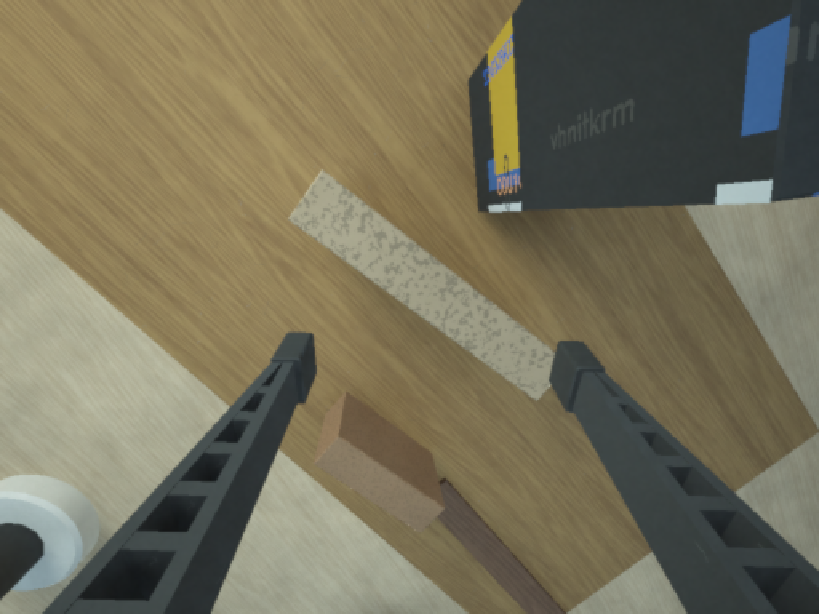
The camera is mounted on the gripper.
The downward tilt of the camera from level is 75 deg.
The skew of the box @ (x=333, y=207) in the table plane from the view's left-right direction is 38 deg.
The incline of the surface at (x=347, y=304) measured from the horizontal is 0 deg.
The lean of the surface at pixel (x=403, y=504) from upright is 90 deg.
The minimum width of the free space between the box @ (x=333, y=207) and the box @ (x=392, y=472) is 9.3 centimeters.
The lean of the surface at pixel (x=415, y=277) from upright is 90 deg.
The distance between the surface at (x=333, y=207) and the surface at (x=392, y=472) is 17.0 centimeters.
